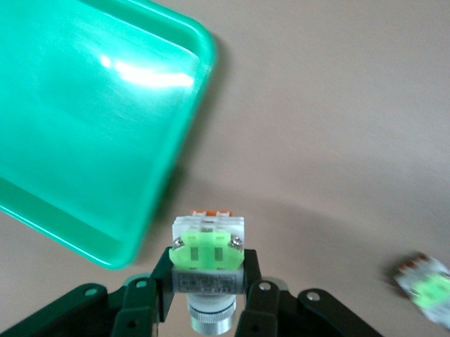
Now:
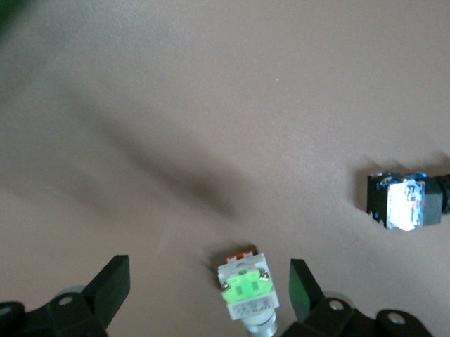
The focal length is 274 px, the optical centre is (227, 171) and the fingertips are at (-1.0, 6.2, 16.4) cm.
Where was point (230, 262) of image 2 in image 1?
[407, 273]
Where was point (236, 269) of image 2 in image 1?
[417, 277]
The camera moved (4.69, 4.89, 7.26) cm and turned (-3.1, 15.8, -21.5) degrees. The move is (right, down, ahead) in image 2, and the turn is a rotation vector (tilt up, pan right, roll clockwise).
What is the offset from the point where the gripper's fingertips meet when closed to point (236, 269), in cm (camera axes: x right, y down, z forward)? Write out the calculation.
In image 1: (417, 277)
Lens distortion: small
Without the rotation = (417, 277) rotated by (3.1, -15.8, 21.5) degrees = (280, 290)
Shift in x = 280 − 236 = 44 px
Pixels from centre = 280 − 227 = 53 px
Depth = (focal length × move right − pixels from centre × move ahead) ÷ shift = (274 × 4.69 − 53 × 7.26) ÷ 44 = (1285.06 − 384.78) ÷ 44 = 900.28 ÷ 44 = 20.5 cm
Right of the camera = (x − centre x) × depth ÷ focal length = (236 − 227) × 20.5 ÷ 274 = 0.7 cm
Down from the camera = (y − centre y) × depth ÷ focal length = (269 − 171) × 20.5 ÷ 274 = 7.3 cm
Offset = (right, down, depth) − fingertips = (0.7, 7.3, 20.5) − (-1.0, 6.2, 16.4) = (1.7, 1.1, 4.1) cm
Would closing now pinch that exact spot? no
